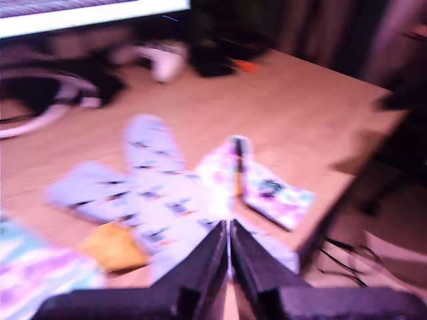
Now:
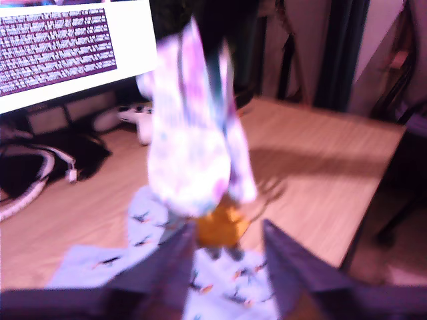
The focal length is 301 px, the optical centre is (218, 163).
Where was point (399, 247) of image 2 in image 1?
[382, 216]
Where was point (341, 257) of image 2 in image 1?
[331, 199]
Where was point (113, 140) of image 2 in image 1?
[129, 74]
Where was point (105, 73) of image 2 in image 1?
[128, 4]
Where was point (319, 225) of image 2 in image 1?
[316, 172]
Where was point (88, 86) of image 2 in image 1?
[112, 15]
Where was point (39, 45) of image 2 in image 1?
out of view
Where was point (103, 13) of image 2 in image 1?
out of view
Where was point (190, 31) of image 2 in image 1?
out of view
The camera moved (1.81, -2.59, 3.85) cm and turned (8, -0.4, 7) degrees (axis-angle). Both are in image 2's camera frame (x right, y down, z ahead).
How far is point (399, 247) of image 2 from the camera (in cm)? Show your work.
Same point in image 1: (382, 216)
Lens distortion: small
With the camera's turn undone = (382, 216) rotated by (-8, 0.4, -7) degrees = (398, 239)
Shift in y = 239 - 247 = -8 px, too small to triangulate
Estimated depth: about 138.7 cm
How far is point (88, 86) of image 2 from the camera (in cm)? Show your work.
Same point in image 1: (112, 15)
Lens distortion: small
With the camera's turn undone = (112, 15) rotated by (-8, 0.4, -7) degrees = (106, 77)
Shift in x = 106 - 88 = 18 px
Pixels from centre = 106 - 218 = -112 px
Depth = (focal length * move right - pixels from centre * move ahead) / shift = (301 * 1.81 - (-112) * 3.85) / 18 = (544.81 - (-431.2)) / 18 = 976.01 / 18 = 54.2 cm
